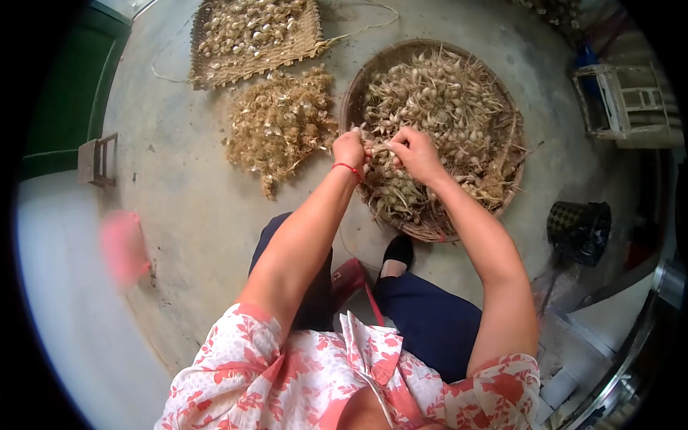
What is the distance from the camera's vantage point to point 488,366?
0.545 ft

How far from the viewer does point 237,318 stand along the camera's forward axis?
0.188 m

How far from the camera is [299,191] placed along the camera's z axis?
59.9 centimetres

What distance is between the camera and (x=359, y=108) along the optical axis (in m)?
0.539

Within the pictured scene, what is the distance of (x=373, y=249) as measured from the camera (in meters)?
0.615

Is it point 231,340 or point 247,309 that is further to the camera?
point 247,309

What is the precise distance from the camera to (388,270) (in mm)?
587

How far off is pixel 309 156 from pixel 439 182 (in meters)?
0.363

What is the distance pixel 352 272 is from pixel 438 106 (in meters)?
0.463

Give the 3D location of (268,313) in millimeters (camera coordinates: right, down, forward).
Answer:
(-97, 113, 216)

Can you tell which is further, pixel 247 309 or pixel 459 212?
pixel 459 212

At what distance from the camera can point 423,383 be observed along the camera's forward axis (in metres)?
0.189

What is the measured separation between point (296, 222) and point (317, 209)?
3.7 centimetres

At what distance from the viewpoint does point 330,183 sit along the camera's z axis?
352 millimetres

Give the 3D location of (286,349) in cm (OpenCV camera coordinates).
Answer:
(-8.0, 15.9, 21.1)

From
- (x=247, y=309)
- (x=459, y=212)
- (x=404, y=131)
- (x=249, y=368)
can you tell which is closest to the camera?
(x=249, y=368)

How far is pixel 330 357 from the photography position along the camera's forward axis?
0.693 feet

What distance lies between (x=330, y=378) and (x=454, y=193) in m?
0.308

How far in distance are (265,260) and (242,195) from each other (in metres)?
0.400

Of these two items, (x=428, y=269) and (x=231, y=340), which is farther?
(x=428, y=269)

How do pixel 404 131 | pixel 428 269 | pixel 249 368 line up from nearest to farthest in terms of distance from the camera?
pixel 249 368, pixel 404 131, pixel 428 269

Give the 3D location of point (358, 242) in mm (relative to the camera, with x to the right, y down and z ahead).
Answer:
(11, 84, 625)

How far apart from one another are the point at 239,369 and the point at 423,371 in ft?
0.688
